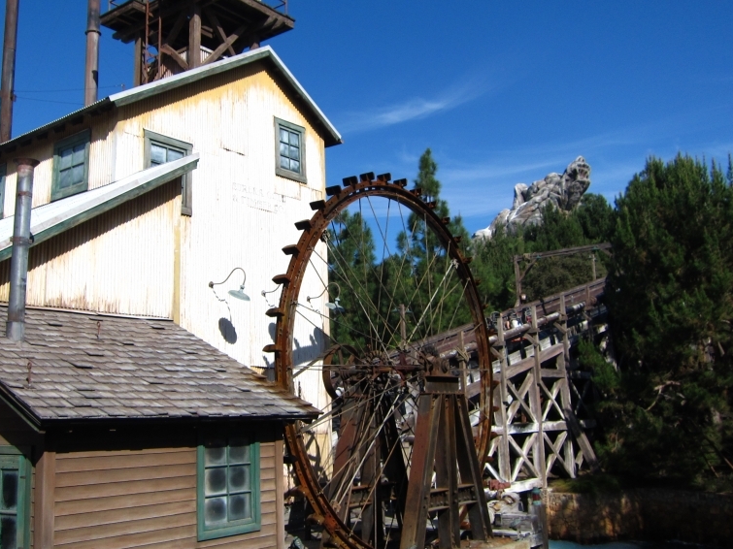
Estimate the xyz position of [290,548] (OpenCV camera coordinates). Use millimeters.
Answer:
(-1144, 4124, 12400)

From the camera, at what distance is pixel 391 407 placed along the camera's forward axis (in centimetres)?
1270

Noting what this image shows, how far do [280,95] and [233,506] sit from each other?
8.75 meters

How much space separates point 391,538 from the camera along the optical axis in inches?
531

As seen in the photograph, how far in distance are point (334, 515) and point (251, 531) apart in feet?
7.36

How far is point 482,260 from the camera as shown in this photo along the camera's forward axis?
40.1m

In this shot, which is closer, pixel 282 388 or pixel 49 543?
pixel 49 543

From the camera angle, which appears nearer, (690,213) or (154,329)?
(154,329)

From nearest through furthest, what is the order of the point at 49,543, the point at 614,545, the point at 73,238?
1. the point at 49,543
2. the point at 73,238
3. the point at 614,545

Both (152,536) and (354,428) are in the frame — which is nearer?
(152,536)

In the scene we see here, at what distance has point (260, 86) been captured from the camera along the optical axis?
14979 mm

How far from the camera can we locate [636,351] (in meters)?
22.8

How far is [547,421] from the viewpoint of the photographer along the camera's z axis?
24120 mm

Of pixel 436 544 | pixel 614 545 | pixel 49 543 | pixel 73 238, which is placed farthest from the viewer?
pixel 614 545

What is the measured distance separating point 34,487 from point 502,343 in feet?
42.6

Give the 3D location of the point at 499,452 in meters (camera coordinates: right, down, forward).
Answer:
(3.28, 4.41, 20.65)

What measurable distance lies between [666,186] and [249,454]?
18.5 metres

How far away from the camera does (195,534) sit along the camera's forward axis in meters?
8.47

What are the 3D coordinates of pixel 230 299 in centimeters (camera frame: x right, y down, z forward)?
(-220, 40, 1320)

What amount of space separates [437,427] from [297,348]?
3.54 metres

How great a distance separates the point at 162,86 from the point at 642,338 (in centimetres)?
1467

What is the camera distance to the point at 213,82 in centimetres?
1406

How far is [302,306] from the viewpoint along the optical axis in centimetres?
1313
